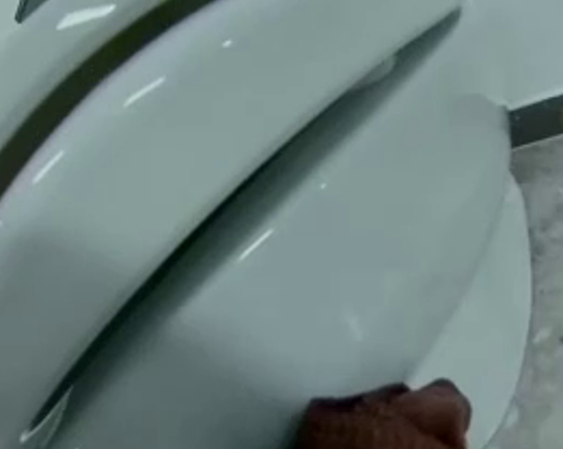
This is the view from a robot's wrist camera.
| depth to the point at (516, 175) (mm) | 632 |
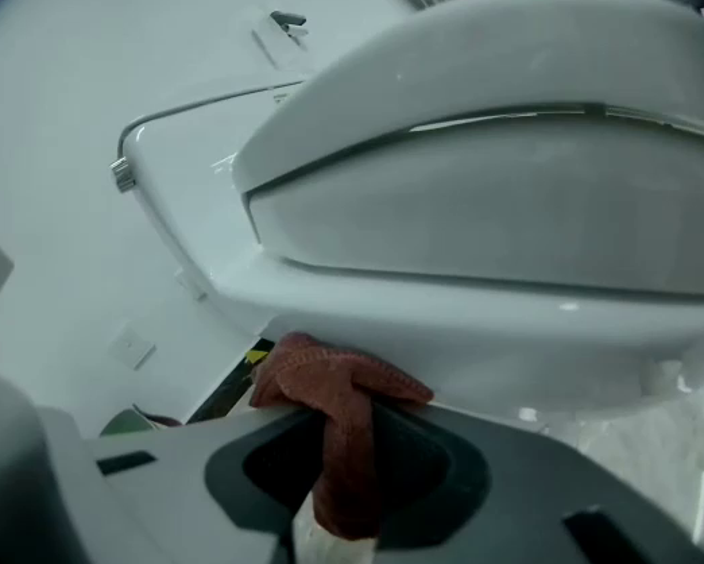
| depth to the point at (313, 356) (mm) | 93 |
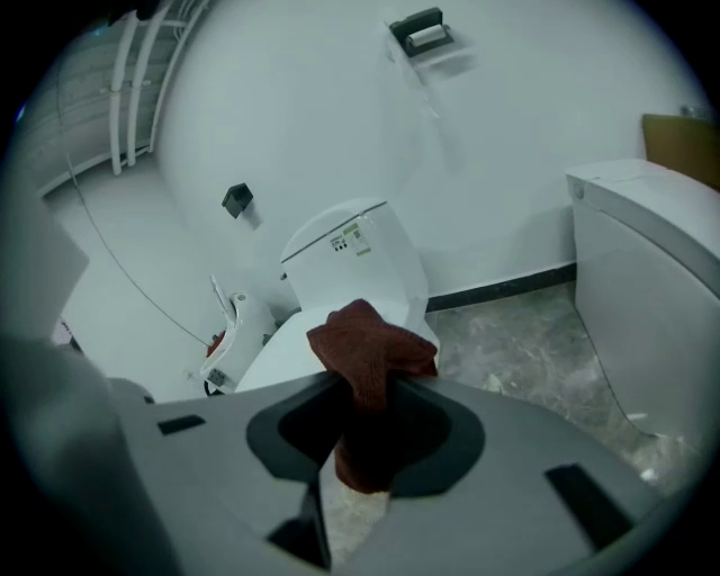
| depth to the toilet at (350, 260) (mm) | 430 |
